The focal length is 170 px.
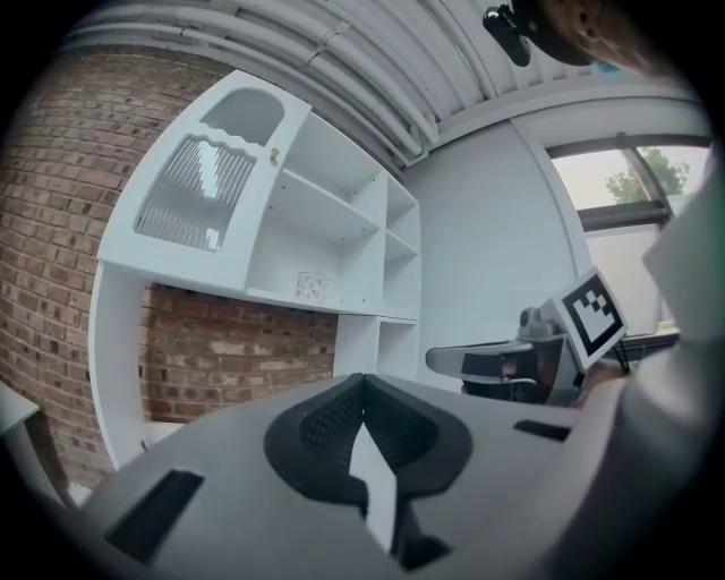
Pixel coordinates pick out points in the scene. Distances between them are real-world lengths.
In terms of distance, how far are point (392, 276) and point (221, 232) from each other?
757 millimetres

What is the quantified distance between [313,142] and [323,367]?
38.59 inches

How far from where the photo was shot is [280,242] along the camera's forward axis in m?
0.592

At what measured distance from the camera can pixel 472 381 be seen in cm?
12.8

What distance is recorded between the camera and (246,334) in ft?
1.780

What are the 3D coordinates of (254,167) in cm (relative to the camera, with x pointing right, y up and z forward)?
(-24.6, 28.0, 30.0)

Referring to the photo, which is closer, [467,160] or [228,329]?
[228,329]

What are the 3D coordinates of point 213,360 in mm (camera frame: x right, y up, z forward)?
(-513, -243, 453)

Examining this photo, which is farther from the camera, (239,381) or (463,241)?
(463,241)

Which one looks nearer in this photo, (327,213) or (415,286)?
(327,213)

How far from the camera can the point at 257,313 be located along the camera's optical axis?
0.578 m

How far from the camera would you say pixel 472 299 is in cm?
90.2

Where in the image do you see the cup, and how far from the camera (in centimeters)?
(310, 286), 64.7 centimeters

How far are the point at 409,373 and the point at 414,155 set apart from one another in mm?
1556

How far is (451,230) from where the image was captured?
105.2 centimetres

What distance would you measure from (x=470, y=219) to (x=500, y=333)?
73.2 centimetres

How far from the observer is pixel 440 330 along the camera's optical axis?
1.005 m

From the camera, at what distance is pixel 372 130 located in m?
0.948
